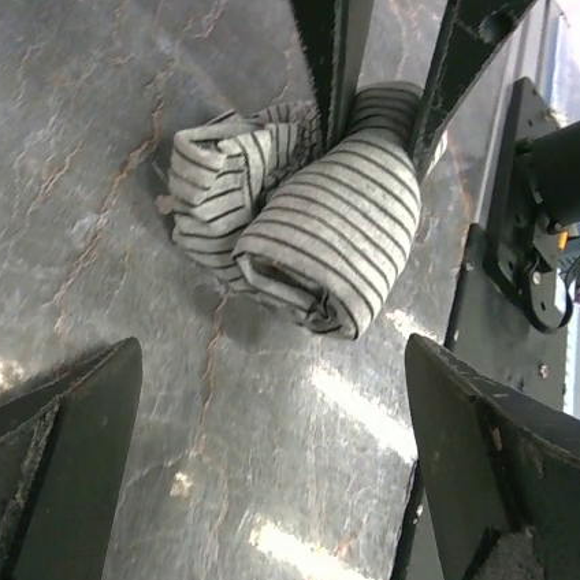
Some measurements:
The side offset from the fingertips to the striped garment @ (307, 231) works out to 1.0 cm to the right.
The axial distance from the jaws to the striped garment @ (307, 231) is 3.0 cm.
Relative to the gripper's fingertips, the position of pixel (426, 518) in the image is lower.
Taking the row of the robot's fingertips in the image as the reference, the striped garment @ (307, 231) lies above it.
